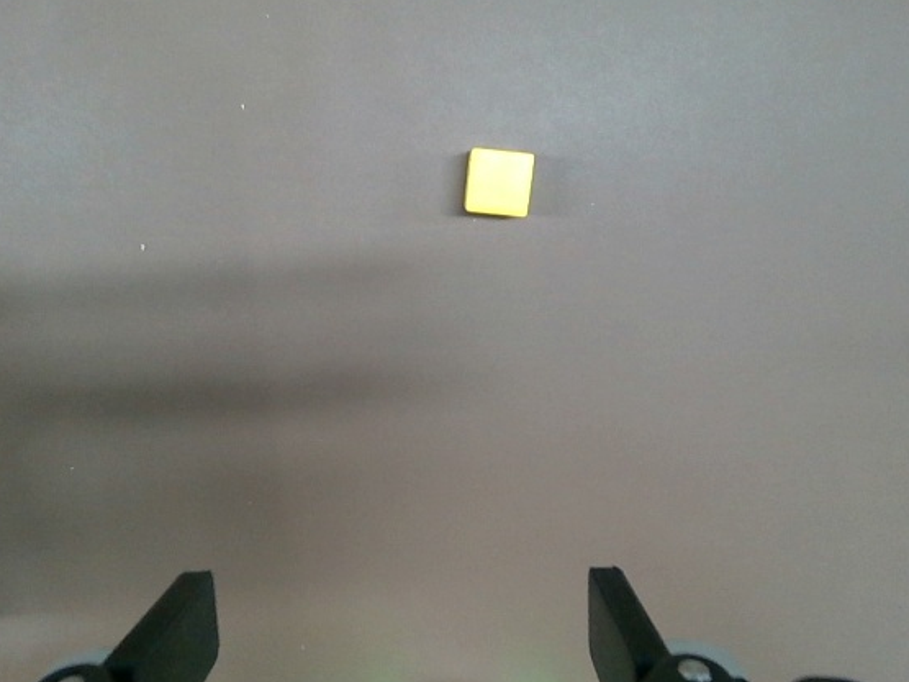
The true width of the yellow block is 2.1 in.
